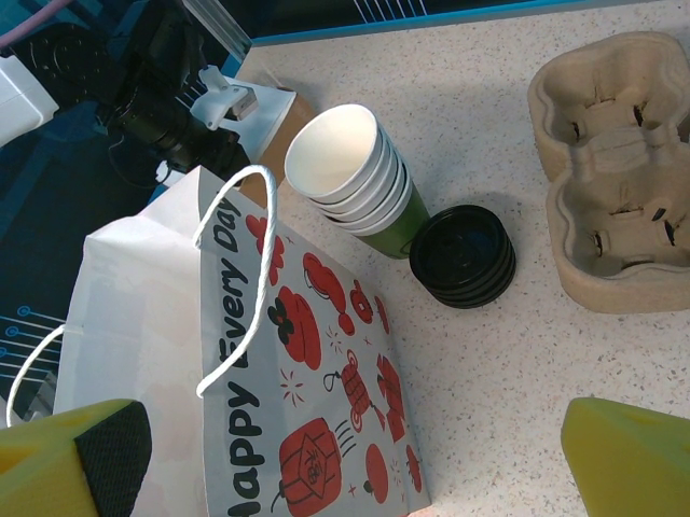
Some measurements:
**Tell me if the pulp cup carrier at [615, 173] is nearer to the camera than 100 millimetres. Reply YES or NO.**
NO

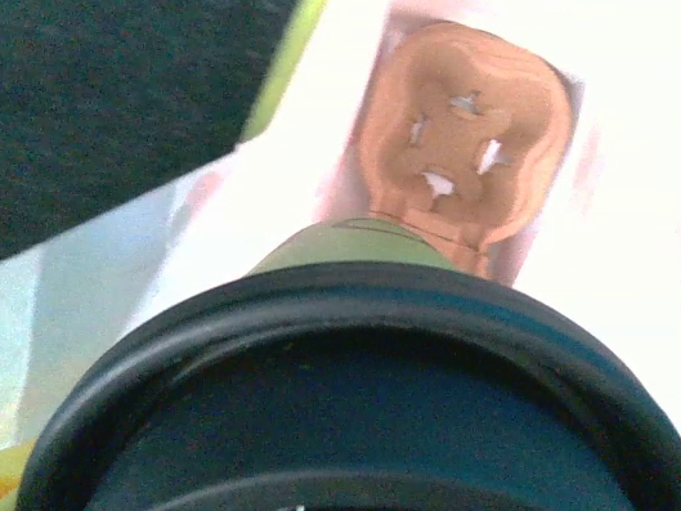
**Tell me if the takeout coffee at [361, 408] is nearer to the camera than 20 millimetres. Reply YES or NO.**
NO

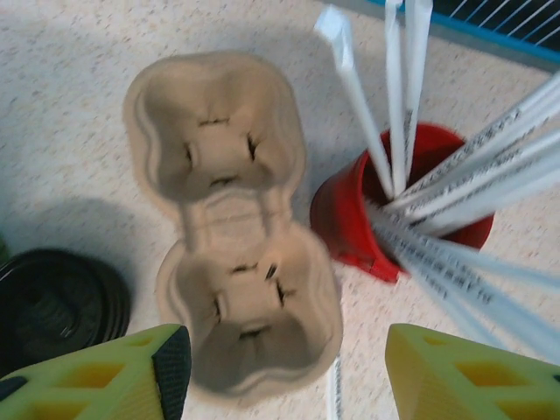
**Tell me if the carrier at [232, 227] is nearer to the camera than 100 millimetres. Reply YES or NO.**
NO

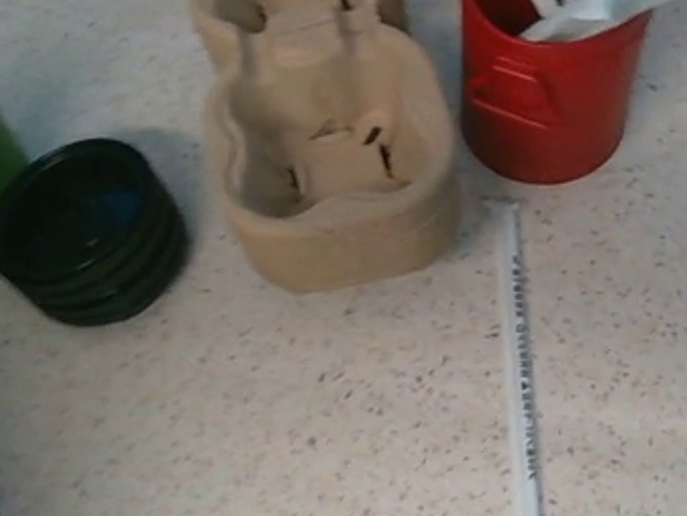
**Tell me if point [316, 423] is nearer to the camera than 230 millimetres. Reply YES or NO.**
NO

